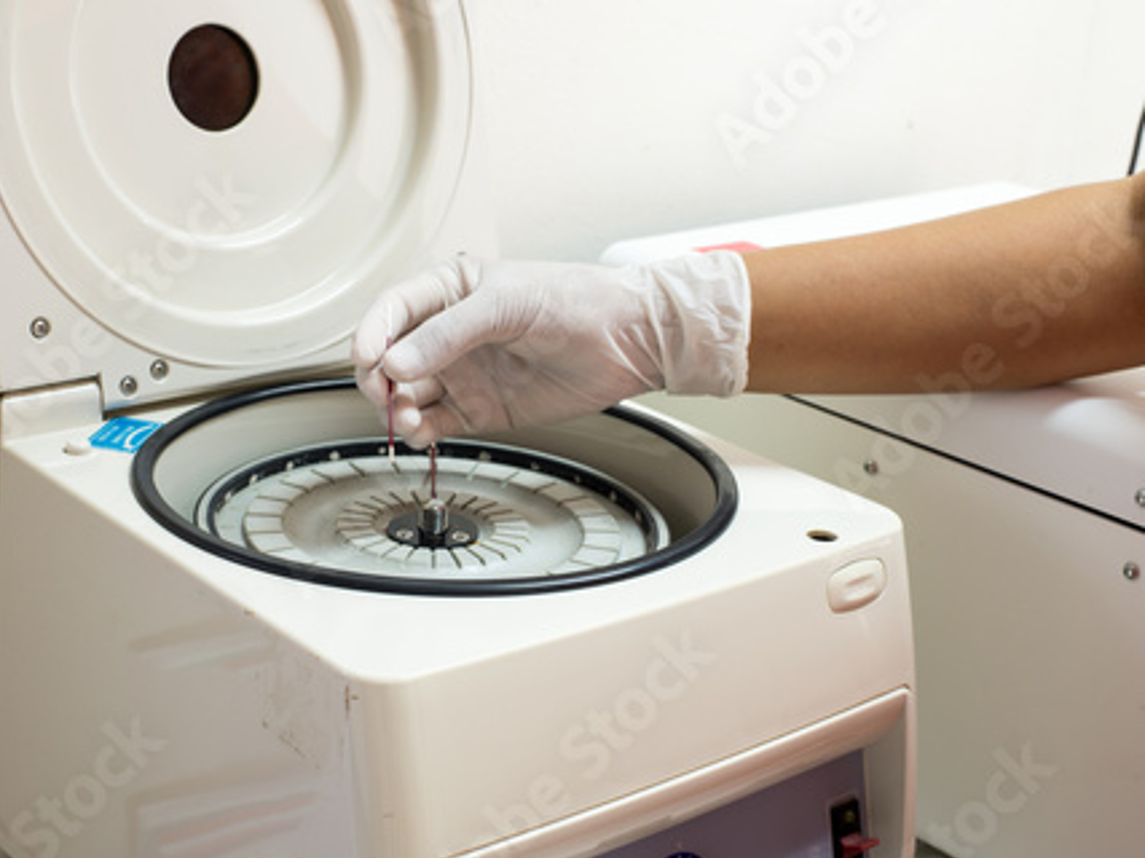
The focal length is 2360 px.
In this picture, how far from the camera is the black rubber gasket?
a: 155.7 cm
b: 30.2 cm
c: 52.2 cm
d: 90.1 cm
d
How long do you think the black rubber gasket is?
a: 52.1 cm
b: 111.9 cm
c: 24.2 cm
c
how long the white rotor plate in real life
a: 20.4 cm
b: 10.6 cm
a
